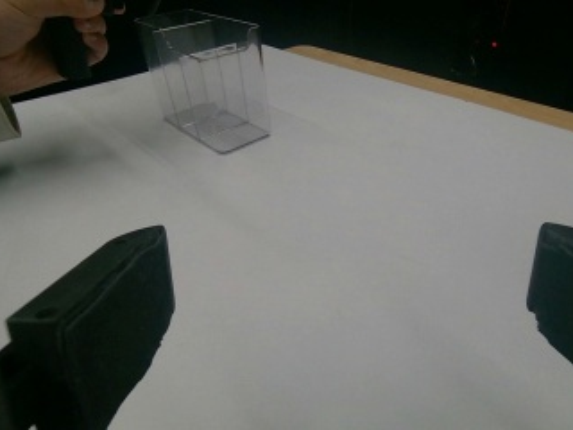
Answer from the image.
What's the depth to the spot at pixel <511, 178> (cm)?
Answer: approximately 29.8 cm
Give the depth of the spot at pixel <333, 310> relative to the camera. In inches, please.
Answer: approximately 8.4 in
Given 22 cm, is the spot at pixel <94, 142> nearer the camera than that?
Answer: no
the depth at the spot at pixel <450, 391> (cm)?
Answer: approximately 17.0 cm
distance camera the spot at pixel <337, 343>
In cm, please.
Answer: approximately 19.6 cm
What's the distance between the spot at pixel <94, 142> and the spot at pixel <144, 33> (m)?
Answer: approximately 0.118 m
